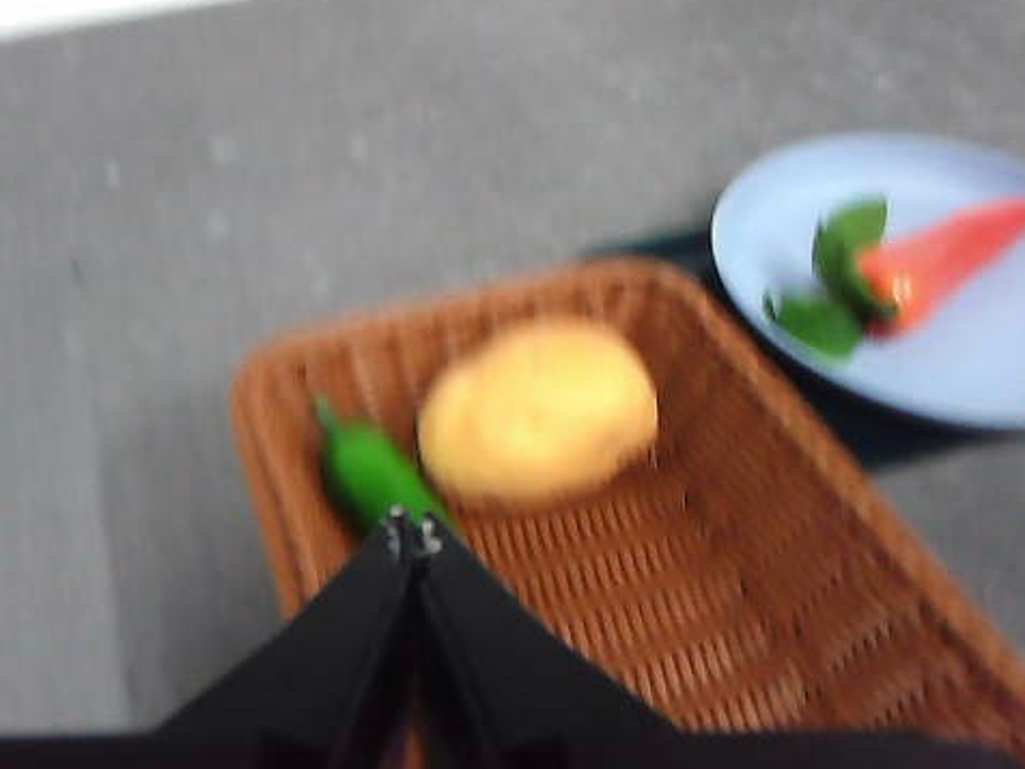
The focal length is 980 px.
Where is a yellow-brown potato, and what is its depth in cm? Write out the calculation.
Position in the image: (532, 421)
Opposite edges: (419, 437), (652, 385)
Size in the image = √((652 - 419)² + (437 - 385)²) = 239 px
Actual size ≈ 8.9 cm
Distance from the camera = focal length × actual size / size in the image = 980 × 8.9 / 239 = 36.5 cm
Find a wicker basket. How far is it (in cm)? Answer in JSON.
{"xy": [737, 578], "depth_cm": 36.3}
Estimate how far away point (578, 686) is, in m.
0.086
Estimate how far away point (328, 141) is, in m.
0.591
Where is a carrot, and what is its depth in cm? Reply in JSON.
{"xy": [916, 270], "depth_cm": 45.1}
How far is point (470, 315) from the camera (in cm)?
39.5
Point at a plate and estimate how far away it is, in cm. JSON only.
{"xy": [995, 362], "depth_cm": 45.0}
